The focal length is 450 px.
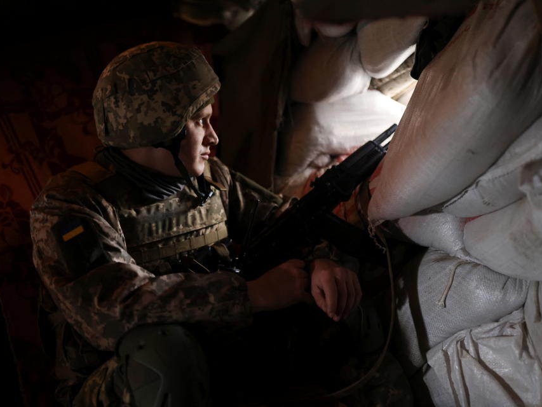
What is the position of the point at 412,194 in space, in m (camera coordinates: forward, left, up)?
(0.82, -0.26, 0.02)

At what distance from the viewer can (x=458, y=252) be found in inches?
35.6

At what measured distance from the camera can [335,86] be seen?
134 centimetres

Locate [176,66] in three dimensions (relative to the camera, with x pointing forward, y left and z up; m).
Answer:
(0.98, 0.21, 0.30)

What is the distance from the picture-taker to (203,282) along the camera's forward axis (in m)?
0.86

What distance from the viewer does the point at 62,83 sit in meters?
1.50

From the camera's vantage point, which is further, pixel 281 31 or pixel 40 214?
pixel 281 31

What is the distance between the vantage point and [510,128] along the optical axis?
659 millimetres

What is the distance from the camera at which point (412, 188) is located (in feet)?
2.65

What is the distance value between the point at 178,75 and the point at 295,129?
58 cm

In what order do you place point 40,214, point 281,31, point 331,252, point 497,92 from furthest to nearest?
point 281,31 > point 331,252 > point 40,214 > point 497,92

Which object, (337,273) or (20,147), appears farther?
(20,147)

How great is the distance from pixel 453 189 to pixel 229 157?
99 centimetres

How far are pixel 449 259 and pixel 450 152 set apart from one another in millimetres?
324

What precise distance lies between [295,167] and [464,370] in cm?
82

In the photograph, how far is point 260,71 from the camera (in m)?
1.49

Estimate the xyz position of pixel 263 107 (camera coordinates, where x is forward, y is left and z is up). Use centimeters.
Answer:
(150, 3, 32)

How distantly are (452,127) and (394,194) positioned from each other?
0.66 feet

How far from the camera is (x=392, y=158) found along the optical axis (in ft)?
2.97

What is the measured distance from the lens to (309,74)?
54.9 inches

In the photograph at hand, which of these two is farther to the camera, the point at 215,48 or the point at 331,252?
the point at 215,48

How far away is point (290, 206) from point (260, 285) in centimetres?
39

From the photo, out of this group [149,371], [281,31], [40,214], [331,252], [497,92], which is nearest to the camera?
[497,92]
